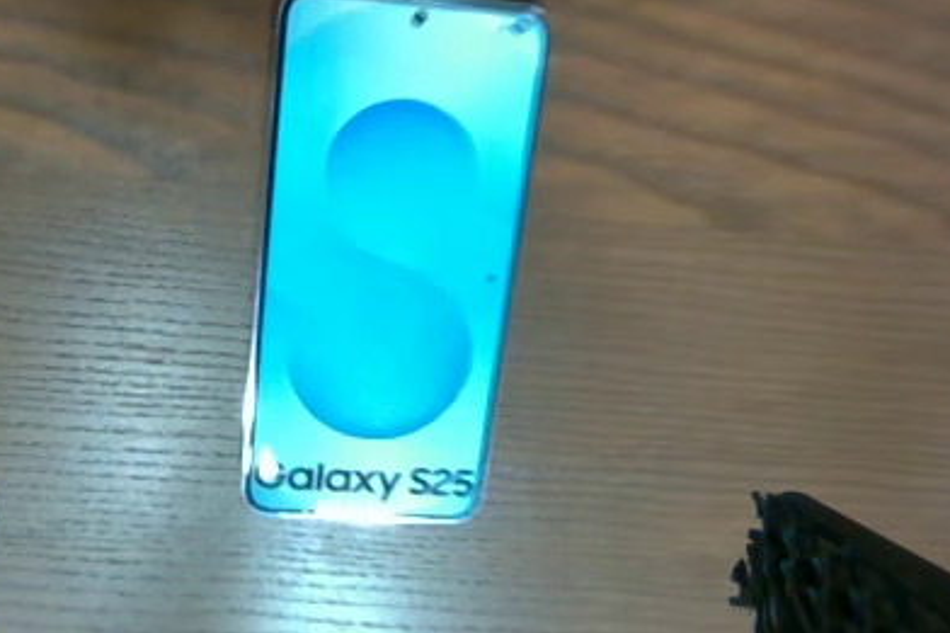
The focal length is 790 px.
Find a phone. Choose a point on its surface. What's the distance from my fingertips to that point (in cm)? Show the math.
Where the fingertips would meet: at (355, 537), depth ≈ 9.5 cm
Phone: at (408, 64), depth ≈ 19.9 cm
Forward = object depth - fingertip depth = 19.9 - 9.5 = 10.4 cm
Right of the fingertips ≈ 1.2 cm
Down from the fingertips ≈ -8.3 cm
Straight-line distance = √(forward² + right² + down²) = √(10.4² + 1.2² + (-8.3)²) = 13.4 cm
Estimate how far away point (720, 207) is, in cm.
23.0
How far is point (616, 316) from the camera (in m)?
0.23
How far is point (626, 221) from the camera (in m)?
0.23
